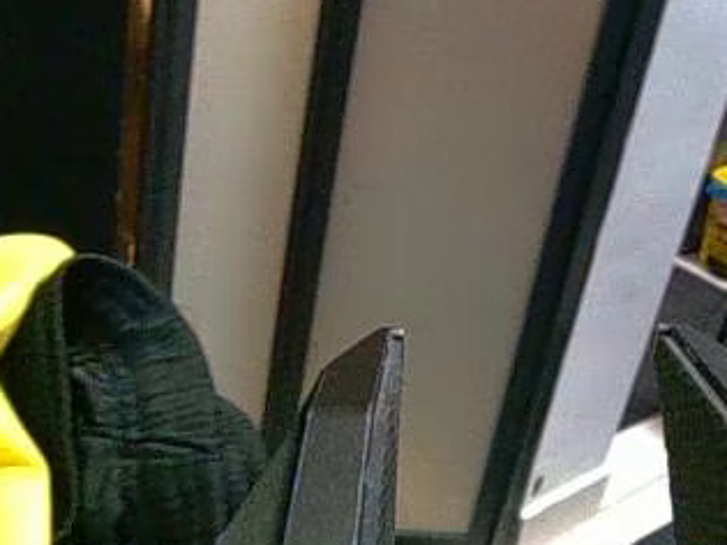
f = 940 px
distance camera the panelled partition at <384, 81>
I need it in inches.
36.6 inches
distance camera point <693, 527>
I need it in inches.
3.7 inches
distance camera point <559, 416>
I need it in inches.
47.0 inches
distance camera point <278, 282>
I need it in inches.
39.6 inches
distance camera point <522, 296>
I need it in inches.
43.0 inches
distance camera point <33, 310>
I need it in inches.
11.1 inches
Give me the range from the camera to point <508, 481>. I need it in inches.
46.7 inches
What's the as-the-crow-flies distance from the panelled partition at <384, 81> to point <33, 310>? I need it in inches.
27.1 inches
